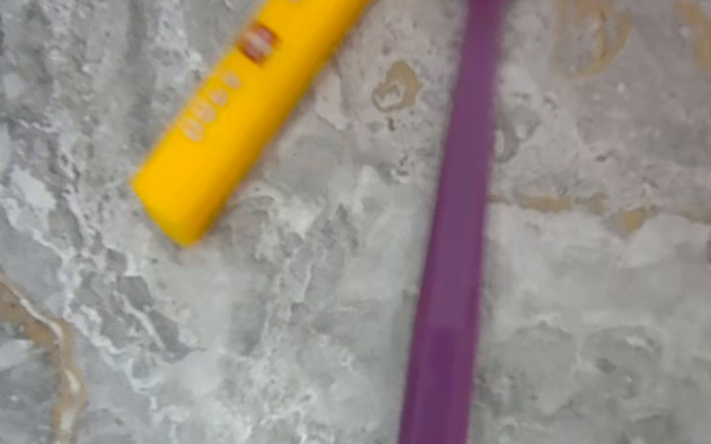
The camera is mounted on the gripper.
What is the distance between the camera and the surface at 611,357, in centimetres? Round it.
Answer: 9 cm.
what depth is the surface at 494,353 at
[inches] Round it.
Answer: 4 in.
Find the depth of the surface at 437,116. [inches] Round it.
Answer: 4 in.
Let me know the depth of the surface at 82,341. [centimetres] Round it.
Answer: 11 cm.
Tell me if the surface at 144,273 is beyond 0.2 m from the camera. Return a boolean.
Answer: False
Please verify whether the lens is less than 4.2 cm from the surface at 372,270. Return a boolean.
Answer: False
